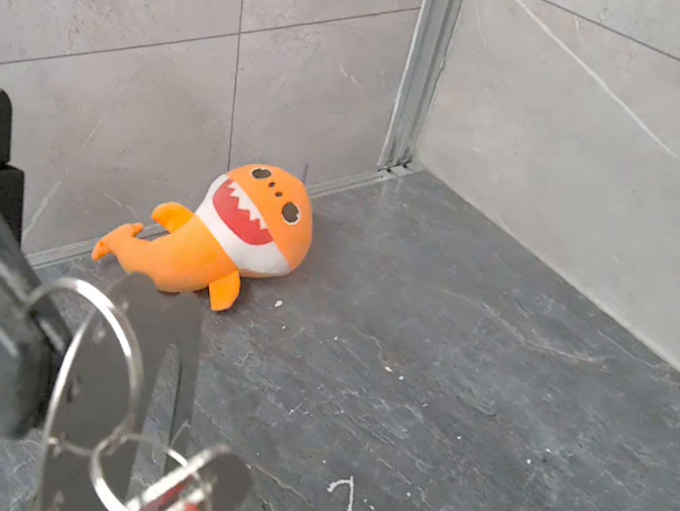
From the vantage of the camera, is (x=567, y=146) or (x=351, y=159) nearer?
(x=567, y=146)

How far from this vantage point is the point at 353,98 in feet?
2.814

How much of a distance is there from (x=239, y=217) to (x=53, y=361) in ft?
1.696

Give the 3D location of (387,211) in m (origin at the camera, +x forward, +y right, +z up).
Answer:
(0.793, 0.051, 0.050)

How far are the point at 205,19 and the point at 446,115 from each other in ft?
1.230

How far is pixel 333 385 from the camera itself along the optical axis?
55.4 cm

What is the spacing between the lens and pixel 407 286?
27.00 inches

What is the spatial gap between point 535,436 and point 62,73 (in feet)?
1.869

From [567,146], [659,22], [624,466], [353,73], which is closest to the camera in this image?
[624,466]

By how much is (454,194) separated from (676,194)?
255 millimetres

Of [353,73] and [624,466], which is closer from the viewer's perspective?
[624,466]

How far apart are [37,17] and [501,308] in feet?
1.828

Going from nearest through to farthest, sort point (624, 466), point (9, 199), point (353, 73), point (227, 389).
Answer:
point (9, 199), point (227, 389), point (624, 466), point (353, 73)

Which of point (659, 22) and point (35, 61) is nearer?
point (35, 61)

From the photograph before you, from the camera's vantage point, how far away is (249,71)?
731 millimetres

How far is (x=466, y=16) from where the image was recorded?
0.839m

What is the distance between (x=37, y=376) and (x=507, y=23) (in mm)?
799

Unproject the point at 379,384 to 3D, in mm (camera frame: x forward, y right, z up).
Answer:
(567, 31, -116)

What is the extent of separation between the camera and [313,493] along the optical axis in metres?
0.465

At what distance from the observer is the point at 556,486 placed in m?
0.526

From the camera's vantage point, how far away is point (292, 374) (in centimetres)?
55.3

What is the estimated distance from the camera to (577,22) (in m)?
0.725

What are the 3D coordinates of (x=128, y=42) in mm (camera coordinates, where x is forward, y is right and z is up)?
(617, -230, 214)
